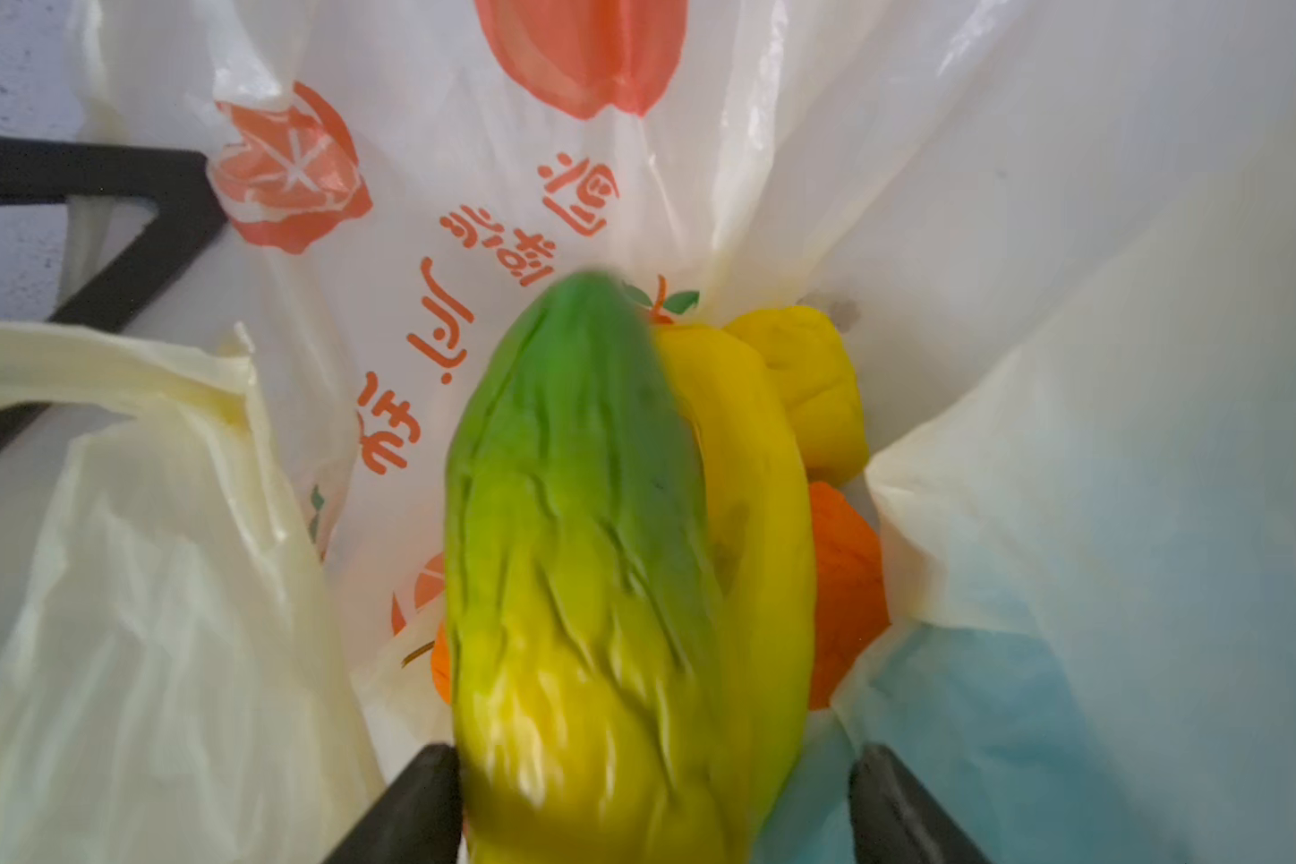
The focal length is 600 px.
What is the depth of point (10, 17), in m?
0.365
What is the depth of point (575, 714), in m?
0.080
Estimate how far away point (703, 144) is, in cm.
14.1
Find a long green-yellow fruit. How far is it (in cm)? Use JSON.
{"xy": [601, 714], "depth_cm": 8.0}
